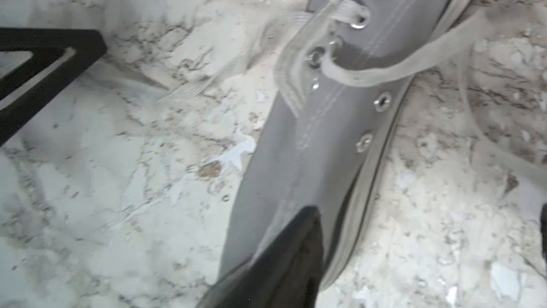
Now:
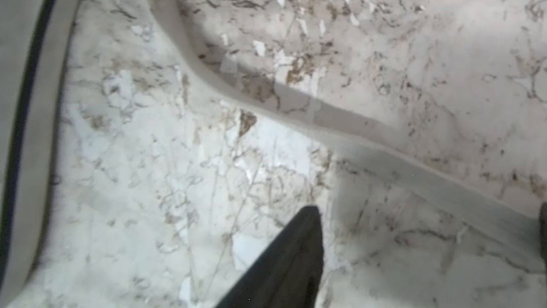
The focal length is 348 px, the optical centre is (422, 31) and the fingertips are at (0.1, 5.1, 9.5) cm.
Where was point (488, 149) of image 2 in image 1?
out of view
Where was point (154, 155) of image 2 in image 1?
[444, 193]
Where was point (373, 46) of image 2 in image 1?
out of view
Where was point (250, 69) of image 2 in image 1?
[518, 148]
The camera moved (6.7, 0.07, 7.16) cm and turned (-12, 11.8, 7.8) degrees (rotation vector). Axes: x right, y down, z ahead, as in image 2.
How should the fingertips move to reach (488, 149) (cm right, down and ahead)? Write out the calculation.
Same point in image 1: out of view, so can't triangulate
Estimated depth: about 10.1 cm
Right of the camera: about 1.9 cm
Down from the camera: about 3.2 cm
From the fingertips = (right, down, depth) - fingertips = (1.9, 3.2, 10.1) - (0.1, 5.1, 9.5) = (1.8, -1.9, 0.6) cm
Is that point where the fingertips would close? maybe
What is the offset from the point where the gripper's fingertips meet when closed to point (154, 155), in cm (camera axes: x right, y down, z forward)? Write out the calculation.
Same point in image 1: (444, 193)
Lens distortion: small
Without the rotation = (444, 193) rotated by (12, -11.8, -7.8) degrees = (389, 112)
Shift in x = 389 - 154 = 235 px
Pixels from centre = 389 - 422 = -33 px
Depth = (focal length * move right - pixels from centre * move ahead) / shift = (348 * 6.7 - (-33) * 7.16) / 235 = (2331.6 - (-236.28)) / 235 = 2567.88 / 235 = 10.9 cm
Right of the camera: about -8.4 cm
Down from the camera: about 3.6 cm
From the fingertips = (right, down, depth) - fingertips = (-8.4, 3.6, 10.9) - (0.1, 5.1, 9.5) = (-8.5, -1.5, 1.4) cm
Is that point where the fingertips would close? no
